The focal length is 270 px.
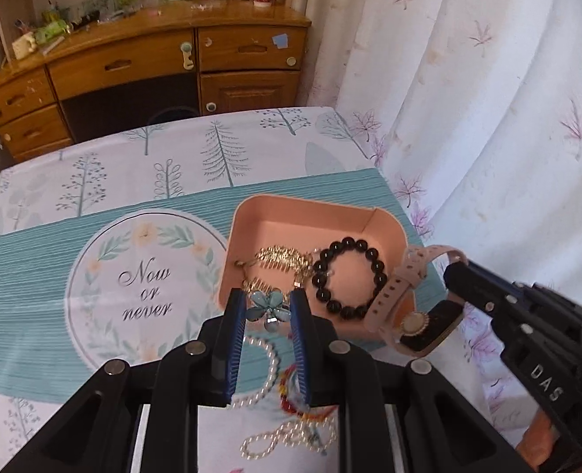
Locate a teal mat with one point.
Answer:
[34, 280]

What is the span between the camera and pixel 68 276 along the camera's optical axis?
0.756 feet

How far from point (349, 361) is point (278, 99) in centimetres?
94.9

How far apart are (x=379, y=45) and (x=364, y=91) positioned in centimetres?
13.4

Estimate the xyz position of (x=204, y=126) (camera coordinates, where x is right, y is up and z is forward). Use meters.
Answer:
(-0.134, 0.172, 0.385)

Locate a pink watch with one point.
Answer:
(399, 295)

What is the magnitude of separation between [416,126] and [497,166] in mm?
197

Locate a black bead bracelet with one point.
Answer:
(348, 278)

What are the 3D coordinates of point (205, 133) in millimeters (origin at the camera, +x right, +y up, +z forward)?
(-130, 157, 378)

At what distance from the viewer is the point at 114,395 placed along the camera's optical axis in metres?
0.054

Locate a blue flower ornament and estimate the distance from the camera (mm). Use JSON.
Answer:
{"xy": [267, 310], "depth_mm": 136}

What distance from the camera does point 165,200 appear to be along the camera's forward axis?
305mm

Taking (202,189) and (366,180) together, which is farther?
(366,180)

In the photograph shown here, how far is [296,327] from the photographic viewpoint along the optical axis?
96 mm

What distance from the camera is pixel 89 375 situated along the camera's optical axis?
18.6 cm

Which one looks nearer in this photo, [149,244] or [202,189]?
[149,244]

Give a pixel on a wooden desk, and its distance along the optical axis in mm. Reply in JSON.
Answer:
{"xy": [153, 64], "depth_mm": 613}

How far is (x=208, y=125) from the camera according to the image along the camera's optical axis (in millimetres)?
389

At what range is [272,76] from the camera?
782 mm

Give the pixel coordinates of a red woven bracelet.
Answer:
(298, 403)

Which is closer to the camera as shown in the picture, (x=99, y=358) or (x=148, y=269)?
(x=99, y=358)

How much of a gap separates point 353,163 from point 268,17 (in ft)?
2.004

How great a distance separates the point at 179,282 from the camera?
0.842 feet
